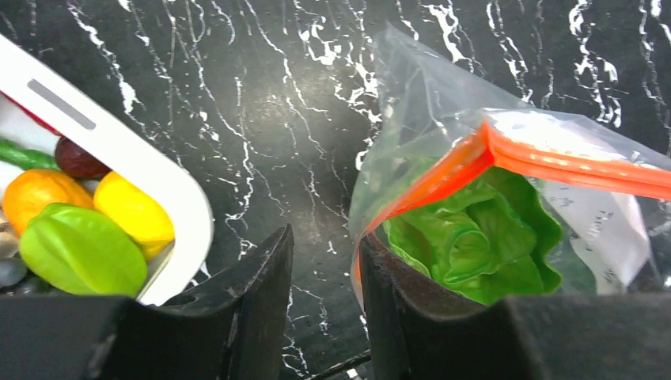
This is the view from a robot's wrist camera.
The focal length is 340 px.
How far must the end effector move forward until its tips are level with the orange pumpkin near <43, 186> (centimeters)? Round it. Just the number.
9
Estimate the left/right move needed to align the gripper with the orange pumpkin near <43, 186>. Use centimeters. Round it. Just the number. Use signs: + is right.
-22
